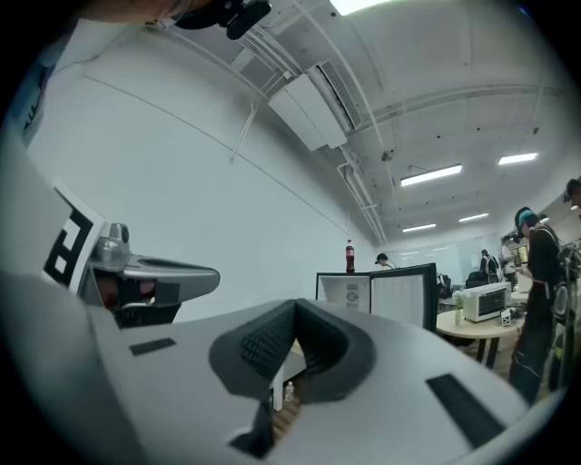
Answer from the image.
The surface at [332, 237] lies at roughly 7.4 ft from the camera.
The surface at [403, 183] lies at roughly 6.7 ft from the camera.
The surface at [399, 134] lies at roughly 6.1 ft from the camera.
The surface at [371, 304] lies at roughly 2.1 ft from the camera.
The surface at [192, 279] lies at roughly 0.4 ft from the camera.
